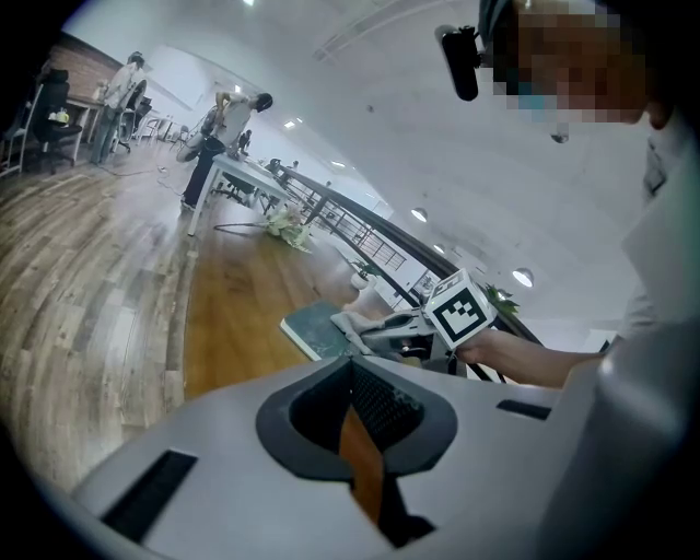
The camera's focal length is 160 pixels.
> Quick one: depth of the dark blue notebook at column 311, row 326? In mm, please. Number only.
236
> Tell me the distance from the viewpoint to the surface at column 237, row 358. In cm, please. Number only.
14.4
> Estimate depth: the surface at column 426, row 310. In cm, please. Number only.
19.3
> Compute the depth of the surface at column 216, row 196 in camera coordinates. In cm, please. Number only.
216.8
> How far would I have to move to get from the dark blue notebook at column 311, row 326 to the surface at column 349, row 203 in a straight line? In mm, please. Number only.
1006
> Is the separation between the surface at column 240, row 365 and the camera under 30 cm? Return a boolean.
True
